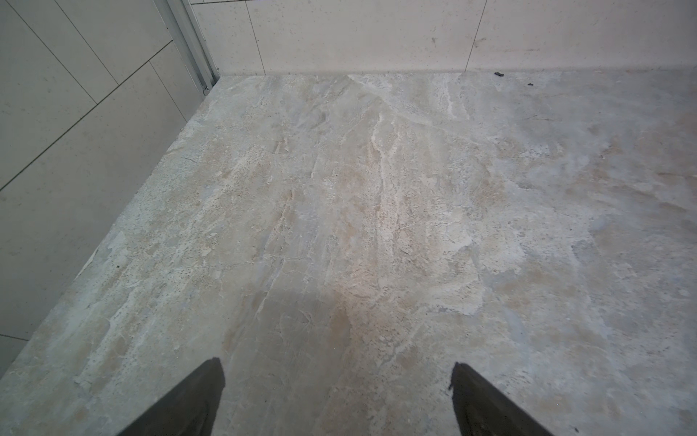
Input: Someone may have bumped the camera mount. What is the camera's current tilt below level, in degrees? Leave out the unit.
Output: 54
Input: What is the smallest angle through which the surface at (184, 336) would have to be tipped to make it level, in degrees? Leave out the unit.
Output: 0
